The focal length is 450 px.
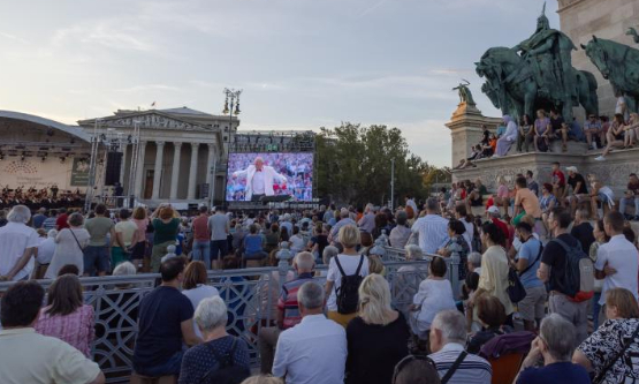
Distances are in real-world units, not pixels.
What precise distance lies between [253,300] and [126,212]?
4505 millimetres

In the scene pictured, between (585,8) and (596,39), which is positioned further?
(585,8)

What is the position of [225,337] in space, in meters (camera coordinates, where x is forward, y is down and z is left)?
(2.81, 0.89, 0.57)

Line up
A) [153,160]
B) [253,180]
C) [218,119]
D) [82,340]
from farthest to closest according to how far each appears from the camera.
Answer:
[218,119], [153,160], [253,180], [82,340]

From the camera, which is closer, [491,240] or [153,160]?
[491,240]

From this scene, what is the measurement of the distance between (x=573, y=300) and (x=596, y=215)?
6.77m

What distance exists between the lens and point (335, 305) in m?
4.85

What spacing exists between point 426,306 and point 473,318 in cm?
48

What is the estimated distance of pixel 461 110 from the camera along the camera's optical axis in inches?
975

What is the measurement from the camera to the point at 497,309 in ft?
11.0

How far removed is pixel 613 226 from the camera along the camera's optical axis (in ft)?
14.9

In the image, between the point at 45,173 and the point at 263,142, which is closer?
the point at 263,142

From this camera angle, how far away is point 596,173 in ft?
41.2

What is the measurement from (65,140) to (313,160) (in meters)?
29.3

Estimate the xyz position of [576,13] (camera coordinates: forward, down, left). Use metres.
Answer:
(16.02, -6.77, -9.75)

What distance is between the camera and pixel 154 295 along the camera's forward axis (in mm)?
3805

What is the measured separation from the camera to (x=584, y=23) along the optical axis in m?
15.6

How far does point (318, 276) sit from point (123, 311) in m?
2.12

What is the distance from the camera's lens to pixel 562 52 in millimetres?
13575

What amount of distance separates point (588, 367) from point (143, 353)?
325cm

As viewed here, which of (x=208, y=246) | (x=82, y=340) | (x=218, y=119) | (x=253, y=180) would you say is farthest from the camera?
(x=218, y=119)

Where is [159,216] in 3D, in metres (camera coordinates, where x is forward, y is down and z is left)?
(8.78, 0.46, 3.03)

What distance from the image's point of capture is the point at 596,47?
12184mm
